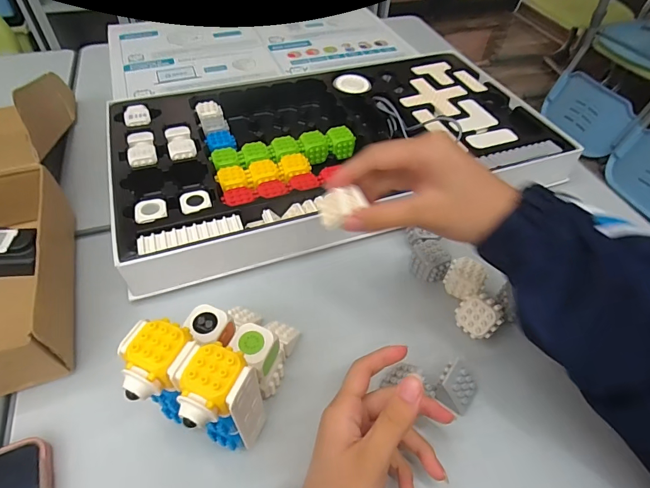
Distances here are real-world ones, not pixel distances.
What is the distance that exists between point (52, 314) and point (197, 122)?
28.5cm

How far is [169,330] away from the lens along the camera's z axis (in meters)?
0.247

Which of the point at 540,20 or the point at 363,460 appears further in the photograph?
the point at 540,20

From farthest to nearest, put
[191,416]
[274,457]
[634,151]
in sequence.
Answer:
[634,151], [274,457], [191,416]

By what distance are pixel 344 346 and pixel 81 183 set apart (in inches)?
15.49

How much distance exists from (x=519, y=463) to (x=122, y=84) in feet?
2.350

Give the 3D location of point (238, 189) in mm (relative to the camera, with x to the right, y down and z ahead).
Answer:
(-95, -60, 435)

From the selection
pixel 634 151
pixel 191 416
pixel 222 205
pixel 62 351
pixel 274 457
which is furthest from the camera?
pixel 634 151

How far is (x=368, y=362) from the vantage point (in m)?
0.303

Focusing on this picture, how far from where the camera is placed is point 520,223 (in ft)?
0.836

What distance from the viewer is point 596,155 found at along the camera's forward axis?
1.527m

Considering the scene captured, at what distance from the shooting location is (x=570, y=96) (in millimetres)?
1597

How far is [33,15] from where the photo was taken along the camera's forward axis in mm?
1392

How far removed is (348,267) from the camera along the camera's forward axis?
1.368 feet

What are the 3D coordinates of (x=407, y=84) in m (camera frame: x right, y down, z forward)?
(0.124, -0.240, 0.593)

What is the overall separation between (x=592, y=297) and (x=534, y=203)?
0.065 m

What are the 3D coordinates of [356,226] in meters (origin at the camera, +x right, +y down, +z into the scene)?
(0.023, -0.013, 0.288)

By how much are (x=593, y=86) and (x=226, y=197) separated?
165.5 centimetres

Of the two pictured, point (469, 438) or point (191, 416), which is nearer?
point (191, 416)

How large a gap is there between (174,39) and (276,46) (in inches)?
7.65

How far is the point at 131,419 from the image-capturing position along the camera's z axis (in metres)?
0.317

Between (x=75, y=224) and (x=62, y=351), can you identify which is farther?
(x=75, y=224)

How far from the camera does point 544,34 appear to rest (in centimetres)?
231.8
